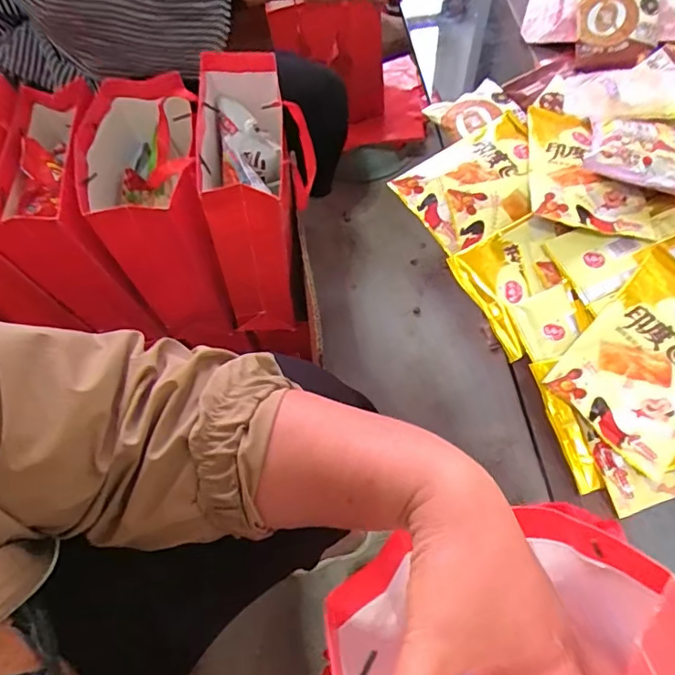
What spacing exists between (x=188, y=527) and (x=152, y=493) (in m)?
0.033

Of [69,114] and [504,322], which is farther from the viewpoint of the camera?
[69,114]

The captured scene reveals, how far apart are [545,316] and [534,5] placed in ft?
1.372

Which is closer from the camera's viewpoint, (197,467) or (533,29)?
(197,467)

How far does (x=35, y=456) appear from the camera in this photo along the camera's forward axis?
0.889 ft

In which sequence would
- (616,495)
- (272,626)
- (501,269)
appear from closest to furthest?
(616,495)
(501,269)
(272,626)

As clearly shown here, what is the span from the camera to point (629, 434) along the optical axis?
0.387 metres

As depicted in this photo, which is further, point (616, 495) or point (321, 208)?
point (321, 208)

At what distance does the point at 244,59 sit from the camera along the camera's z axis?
21.28 inches

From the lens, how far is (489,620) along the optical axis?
23.1cm

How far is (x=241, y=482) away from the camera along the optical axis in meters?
0.288

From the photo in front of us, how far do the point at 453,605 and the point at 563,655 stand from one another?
0.054m

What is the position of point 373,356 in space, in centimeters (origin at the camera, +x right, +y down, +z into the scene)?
(6.7, 3.5, 98.6)

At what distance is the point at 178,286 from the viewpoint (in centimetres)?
59.9

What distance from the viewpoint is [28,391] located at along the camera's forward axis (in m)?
0.279

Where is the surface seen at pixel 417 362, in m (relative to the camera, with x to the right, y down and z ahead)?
(0.147, 0.046, 0.972)

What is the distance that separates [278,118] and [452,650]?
501 millimetres

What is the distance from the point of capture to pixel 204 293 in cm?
61.9

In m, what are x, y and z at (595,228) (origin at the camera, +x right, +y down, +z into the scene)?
(0.214, -0.090, 0.437)

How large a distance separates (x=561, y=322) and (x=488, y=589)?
260 millimetres

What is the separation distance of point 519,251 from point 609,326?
10.1 centimetres

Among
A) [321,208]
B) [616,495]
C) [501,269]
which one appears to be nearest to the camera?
[616,495]

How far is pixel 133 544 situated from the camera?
1.112 ft
